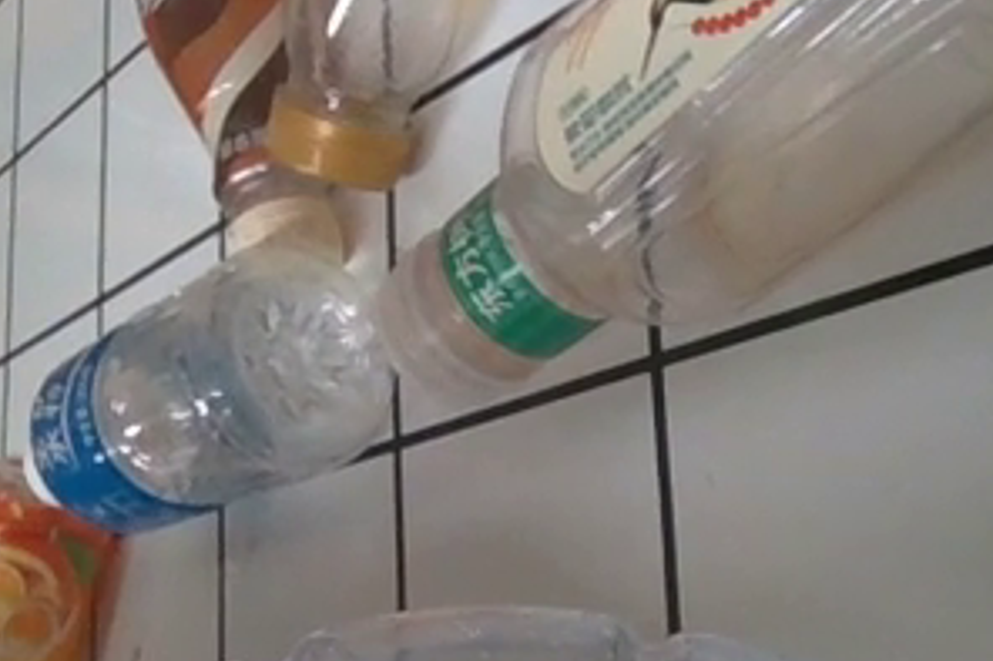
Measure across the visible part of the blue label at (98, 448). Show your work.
Real size ≈ 5.6 cm
Endpoints: (56, 372), (144, 531)
Size in pixels = √((144 - 56)² + (531 - 372)²) = 182 px
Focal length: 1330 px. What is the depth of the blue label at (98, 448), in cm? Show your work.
Depth = focal length · real size / size in pixels = 1330 · 5.6 / 182 = 40.9 cm
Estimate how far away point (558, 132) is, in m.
0.25
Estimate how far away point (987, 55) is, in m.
0.22
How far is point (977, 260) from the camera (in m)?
0.25
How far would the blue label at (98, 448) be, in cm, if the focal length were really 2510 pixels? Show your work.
Depth = focal length · real size / size in pixels = 2510 · 5.6 / 182 = 77.2 cm
